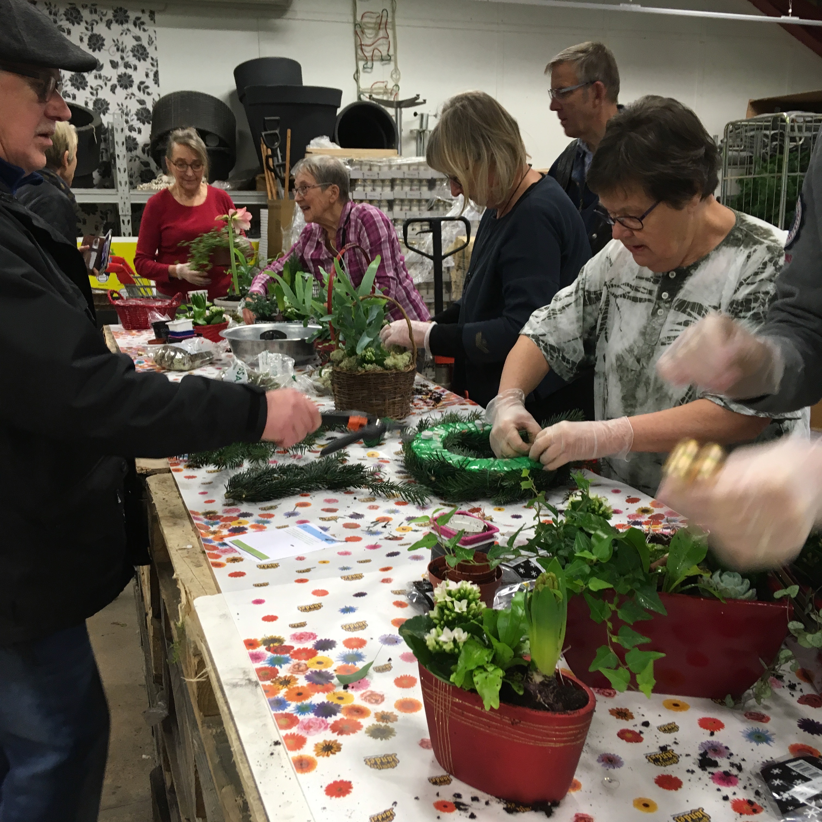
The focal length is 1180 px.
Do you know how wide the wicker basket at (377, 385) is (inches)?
about 8.7 inches
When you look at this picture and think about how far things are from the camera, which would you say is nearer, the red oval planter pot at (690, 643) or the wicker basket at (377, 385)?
the red oval planter pot
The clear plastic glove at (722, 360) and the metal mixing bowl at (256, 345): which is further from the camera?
the metal mixing bowl
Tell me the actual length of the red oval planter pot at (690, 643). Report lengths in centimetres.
about 30.0 centimetres
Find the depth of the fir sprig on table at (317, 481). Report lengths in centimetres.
about 234.0 centimetres
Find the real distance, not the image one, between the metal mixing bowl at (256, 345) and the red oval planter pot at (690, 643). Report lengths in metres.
about 1.898 metres
